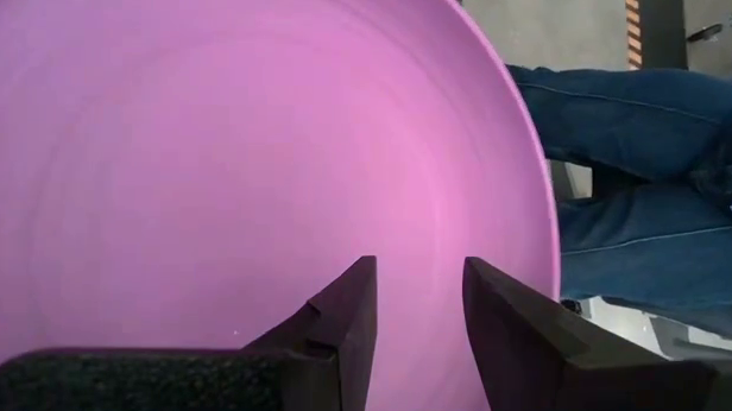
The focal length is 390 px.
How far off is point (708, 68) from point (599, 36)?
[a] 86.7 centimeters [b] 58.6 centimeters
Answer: [b] 58.6 centimeters
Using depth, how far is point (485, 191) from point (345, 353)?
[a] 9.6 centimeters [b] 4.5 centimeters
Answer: [a] 9.6 centimeters
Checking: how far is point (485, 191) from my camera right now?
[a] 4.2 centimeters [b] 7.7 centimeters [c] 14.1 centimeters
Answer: [c] 14.1 centimeters
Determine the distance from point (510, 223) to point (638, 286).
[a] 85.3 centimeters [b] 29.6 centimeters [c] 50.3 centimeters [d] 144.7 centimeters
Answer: [c] 50.3 centimeters
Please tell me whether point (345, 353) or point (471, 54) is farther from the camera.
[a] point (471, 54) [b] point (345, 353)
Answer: [a] point (471, 54)
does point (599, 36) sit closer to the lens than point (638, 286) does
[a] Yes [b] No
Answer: [b] No
